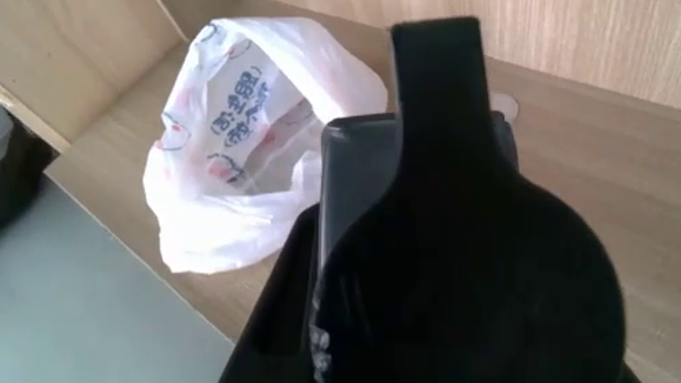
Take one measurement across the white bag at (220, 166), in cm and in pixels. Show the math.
True size ~ 30.8 cm
Endpoints: (162, 247), (323, 28)
Apparent size = sqrt((323 - 162)**2 + (247 - 28)**2) = 272 px
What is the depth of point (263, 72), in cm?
59.7
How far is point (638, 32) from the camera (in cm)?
42.9
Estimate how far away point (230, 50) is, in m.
0.557
